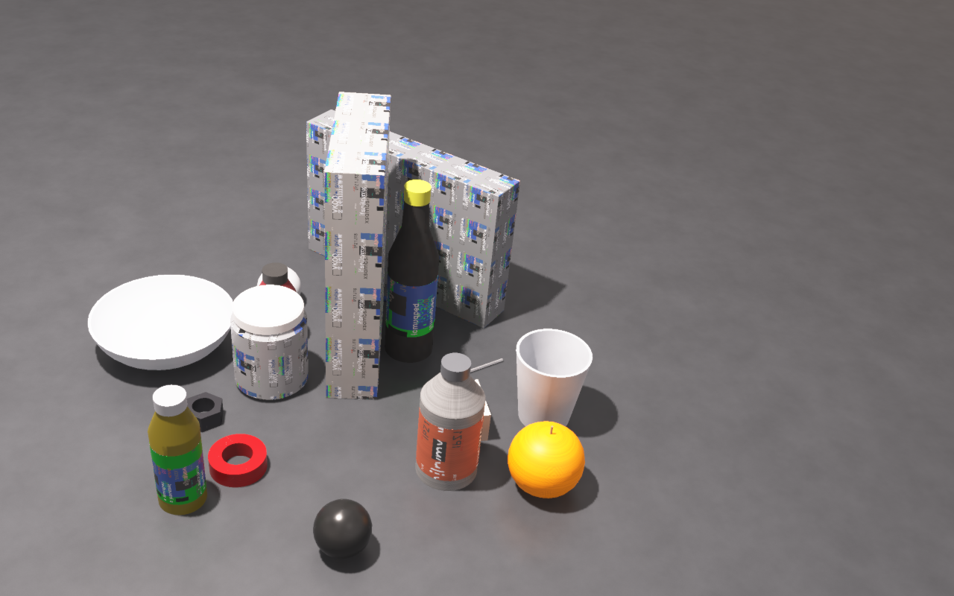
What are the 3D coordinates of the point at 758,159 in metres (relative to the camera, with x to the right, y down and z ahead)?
(0.503, -0.249, 1.739)

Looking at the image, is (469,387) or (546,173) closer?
(469,387)

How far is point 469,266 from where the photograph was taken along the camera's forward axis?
4.029ft

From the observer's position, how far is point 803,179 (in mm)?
1688

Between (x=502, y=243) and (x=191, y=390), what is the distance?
1.350 ft

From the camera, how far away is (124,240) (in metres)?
1.36

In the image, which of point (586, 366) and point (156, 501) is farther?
point (586, 366)

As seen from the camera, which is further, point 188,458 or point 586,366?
point 586,366

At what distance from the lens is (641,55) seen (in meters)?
2.10

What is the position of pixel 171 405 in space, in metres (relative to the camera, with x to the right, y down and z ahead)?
(-0.283, 0.100, 0.902)

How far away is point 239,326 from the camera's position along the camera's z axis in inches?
42.10

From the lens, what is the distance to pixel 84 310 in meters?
1.23

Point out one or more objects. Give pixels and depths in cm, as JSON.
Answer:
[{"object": "jar", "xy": [269, 342], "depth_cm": 106.5}, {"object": "bowl", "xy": [161, 321], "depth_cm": 121.3}]

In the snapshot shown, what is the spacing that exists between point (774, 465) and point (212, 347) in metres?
0.66

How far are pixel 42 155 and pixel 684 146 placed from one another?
1.08 meters

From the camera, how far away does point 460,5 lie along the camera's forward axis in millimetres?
2260

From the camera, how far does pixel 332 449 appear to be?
41.96 inches

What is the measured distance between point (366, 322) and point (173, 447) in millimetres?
251
